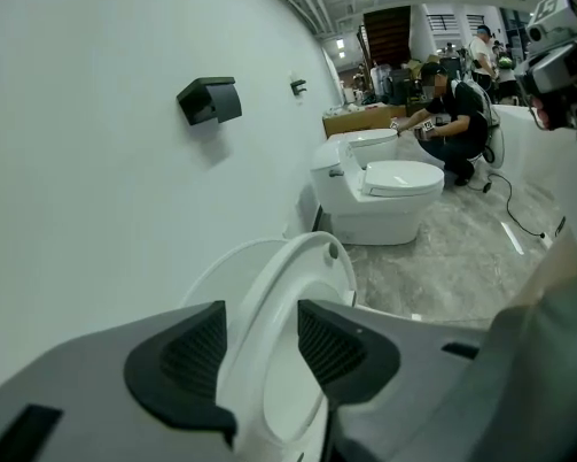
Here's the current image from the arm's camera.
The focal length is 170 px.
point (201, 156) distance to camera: 17 in.
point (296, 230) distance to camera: 42 in.
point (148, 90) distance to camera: 10 in.
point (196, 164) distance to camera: 17 in.
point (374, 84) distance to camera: 166 in.
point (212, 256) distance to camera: 19 in.
